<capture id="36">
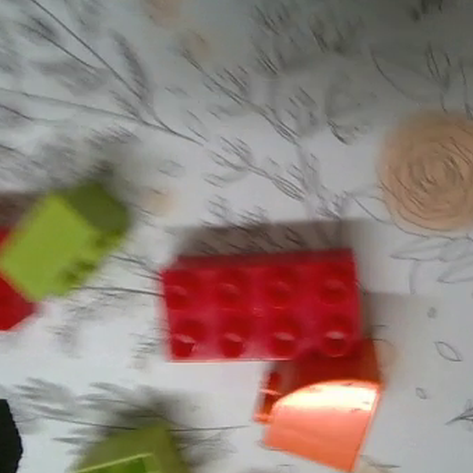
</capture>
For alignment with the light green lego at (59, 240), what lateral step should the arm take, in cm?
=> left 5.8 centimetres
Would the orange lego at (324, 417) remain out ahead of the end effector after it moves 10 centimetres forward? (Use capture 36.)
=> nope
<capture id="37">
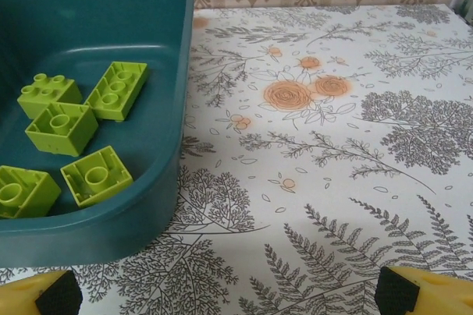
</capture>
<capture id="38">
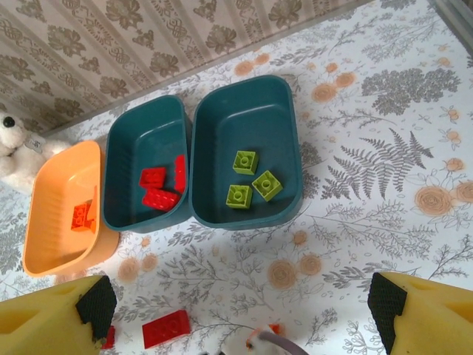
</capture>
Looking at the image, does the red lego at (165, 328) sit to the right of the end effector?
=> nope
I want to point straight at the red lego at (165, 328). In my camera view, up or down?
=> down
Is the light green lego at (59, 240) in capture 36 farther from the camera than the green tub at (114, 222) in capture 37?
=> yep
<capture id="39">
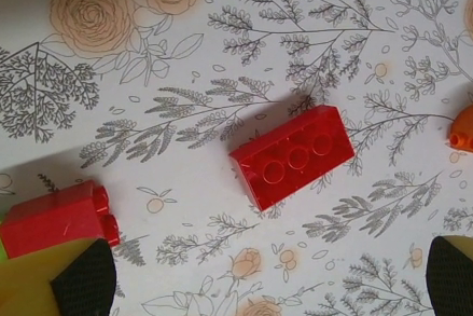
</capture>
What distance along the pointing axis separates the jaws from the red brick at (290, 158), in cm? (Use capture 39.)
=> about 12.3 centimetres
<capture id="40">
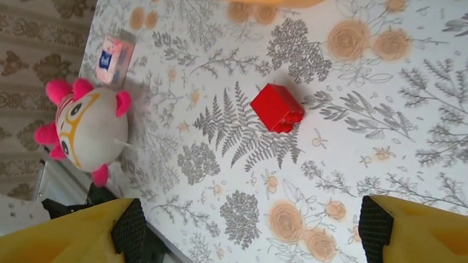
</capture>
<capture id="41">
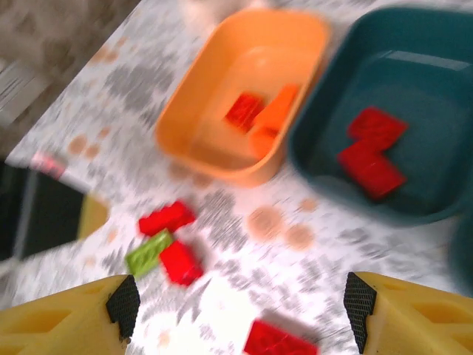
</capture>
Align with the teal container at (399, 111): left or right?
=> right
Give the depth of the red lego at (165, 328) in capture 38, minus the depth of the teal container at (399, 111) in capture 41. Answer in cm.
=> 5.9 centimetres
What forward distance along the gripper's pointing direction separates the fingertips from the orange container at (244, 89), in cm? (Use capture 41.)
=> about 37.1 centimetres
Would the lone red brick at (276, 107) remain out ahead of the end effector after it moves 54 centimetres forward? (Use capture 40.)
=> nope
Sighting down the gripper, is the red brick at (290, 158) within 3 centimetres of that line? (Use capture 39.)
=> nope
